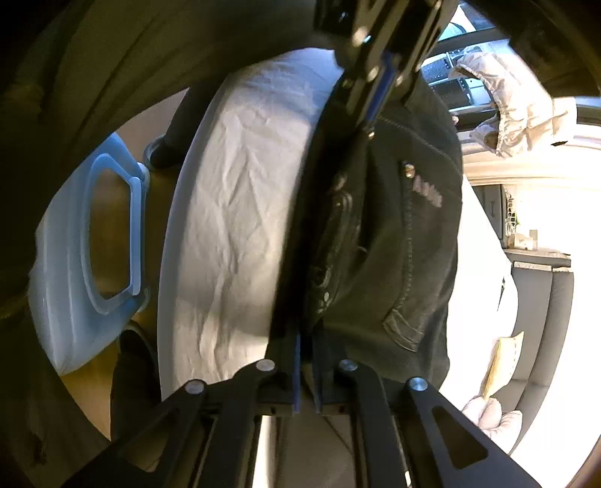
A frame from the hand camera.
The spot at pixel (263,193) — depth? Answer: Roughly 123 millimetres.
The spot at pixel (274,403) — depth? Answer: Roughly 67 millimetres.
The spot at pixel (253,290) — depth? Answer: Roughly 123 millimetres.
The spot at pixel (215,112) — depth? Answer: Roughly 111 millimetres.
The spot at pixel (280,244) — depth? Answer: Roughly 125 millimetres.
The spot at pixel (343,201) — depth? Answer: Roughly 114 millimetres.
